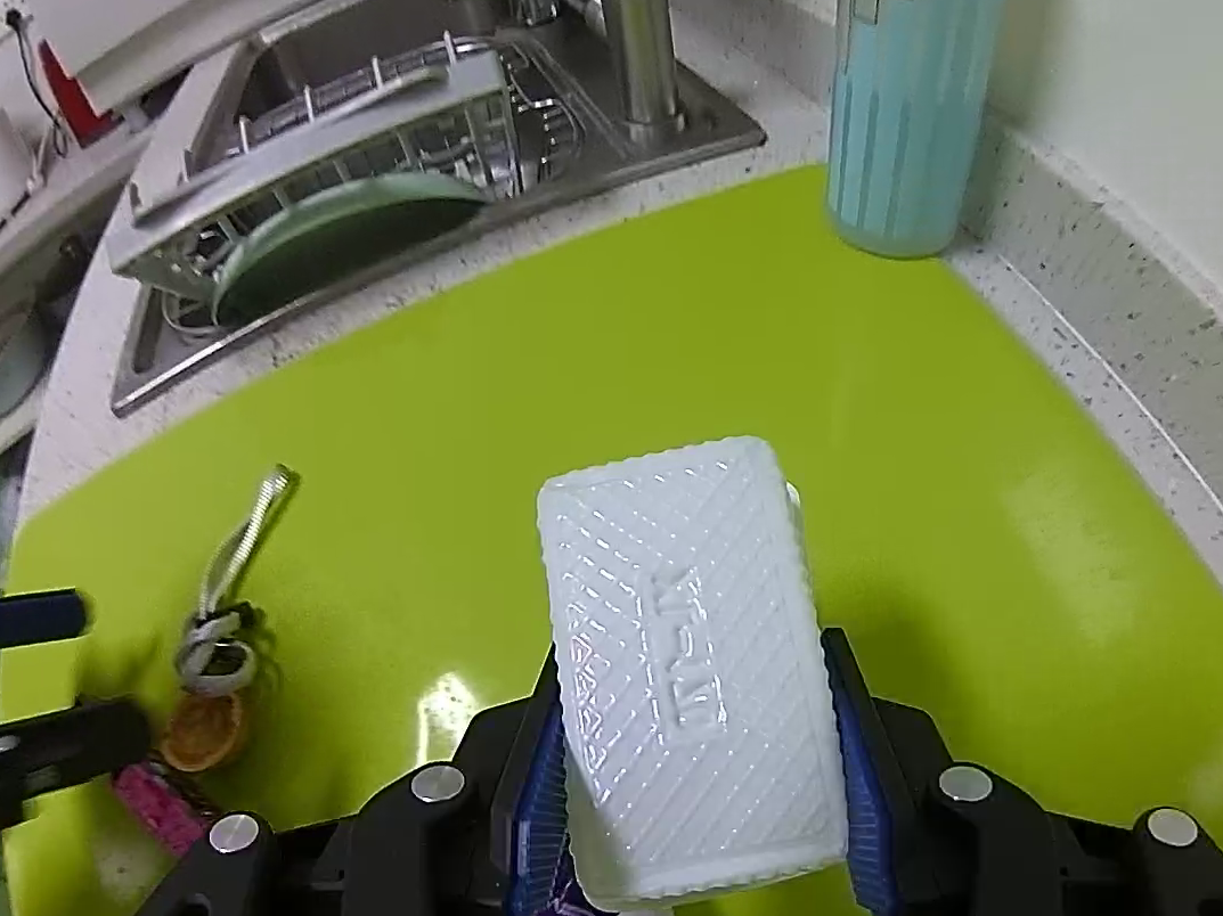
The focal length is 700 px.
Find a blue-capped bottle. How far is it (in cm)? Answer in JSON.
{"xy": [919, 39], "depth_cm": 20.3}
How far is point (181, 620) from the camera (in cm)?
21.8
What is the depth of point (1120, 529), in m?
0.21
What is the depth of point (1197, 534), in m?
0.21
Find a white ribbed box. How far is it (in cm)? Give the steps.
Position in the image: (685, 654)
Edges: (560, 695), (822, 651)
Size in pixels = sqrt((822 - 560)^2 + (695 - 651)^2) = 266 px
True size: about 3.8 cm
Depth = focal length * true size / size in pixels = 700 * 3.8 / 266 = 10.0 cm
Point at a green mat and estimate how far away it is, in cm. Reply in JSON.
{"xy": [1095, 620], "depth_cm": 19.7}
